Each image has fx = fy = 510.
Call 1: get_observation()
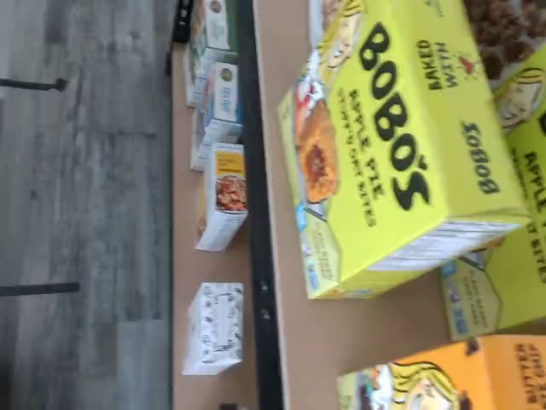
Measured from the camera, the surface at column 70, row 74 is 1181 millimetres away.
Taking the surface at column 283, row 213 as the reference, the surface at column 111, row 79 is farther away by 838 millimetres.
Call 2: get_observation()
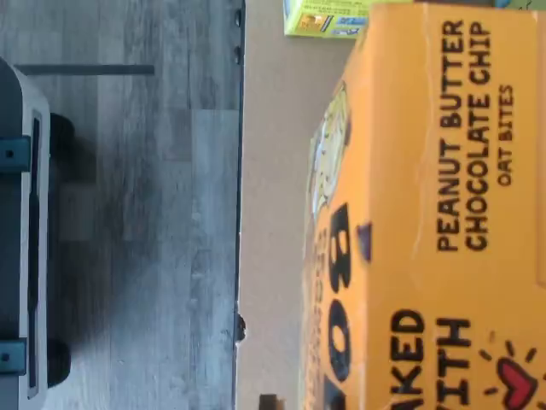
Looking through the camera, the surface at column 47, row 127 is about 703 millimetres away.
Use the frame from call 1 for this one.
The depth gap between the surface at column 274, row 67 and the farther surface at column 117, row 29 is 849 millimetres.
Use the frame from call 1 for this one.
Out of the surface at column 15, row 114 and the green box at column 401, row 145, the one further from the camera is the surface at column 15, row 114.
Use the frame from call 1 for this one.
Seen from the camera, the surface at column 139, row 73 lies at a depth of 1228 millimetres.
